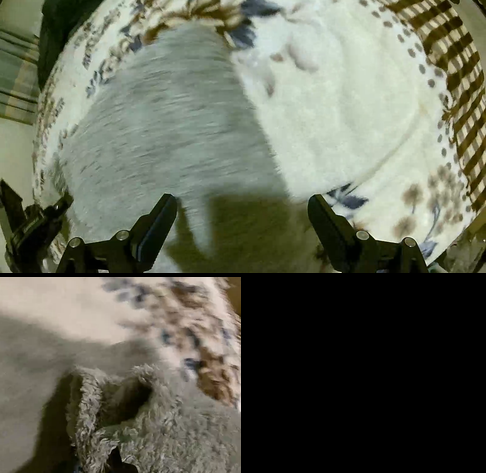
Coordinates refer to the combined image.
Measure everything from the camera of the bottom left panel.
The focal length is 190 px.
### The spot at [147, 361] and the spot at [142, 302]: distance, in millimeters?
87 mm.

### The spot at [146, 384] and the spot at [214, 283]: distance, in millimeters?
633 mm.

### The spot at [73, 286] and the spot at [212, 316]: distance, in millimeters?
328 mm.

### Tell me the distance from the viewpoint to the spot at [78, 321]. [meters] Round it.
0.17 m.

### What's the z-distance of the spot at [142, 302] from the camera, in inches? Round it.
9 in.

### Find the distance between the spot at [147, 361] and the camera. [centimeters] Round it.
21 cm.

